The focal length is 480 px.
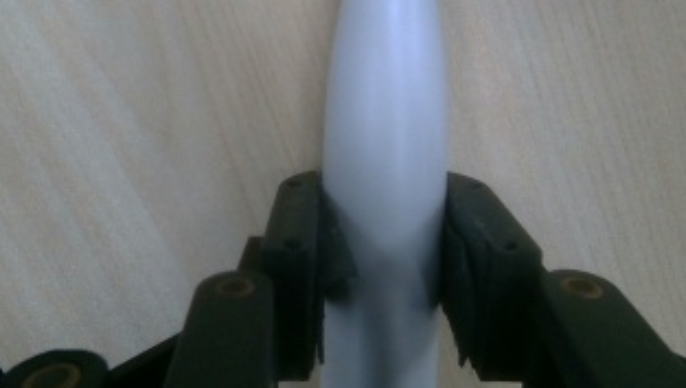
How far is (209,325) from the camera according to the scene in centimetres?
6.1

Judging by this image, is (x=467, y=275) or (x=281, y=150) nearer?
(x=467, y=275)

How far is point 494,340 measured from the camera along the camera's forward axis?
2.99 inches

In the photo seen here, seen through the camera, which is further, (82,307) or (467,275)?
(82,307)

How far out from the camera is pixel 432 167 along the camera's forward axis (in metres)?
0.086

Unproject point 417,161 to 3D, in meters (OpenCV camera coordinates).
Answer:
(0.013, -0.006, 0.084)

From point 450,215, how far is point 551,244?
0.063m

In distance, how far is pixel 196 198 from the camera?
0.430ft

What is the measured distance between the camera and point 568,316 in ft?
0.207

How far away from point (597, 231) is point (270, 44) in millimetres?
105

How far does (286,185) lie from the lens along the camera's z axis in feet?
0.312

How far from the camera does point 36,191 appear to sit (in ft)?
0.421

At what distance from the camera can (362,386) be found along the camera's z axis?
0.314ft

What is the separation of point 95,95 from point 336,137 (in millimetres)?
75

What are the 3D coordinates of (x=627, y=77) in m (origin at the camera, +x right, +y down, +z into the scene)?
(0.076, -0.031, 0.127)

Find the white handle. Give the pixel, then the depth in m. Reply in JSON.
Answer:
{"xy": [386, 156], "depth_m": 0.083}
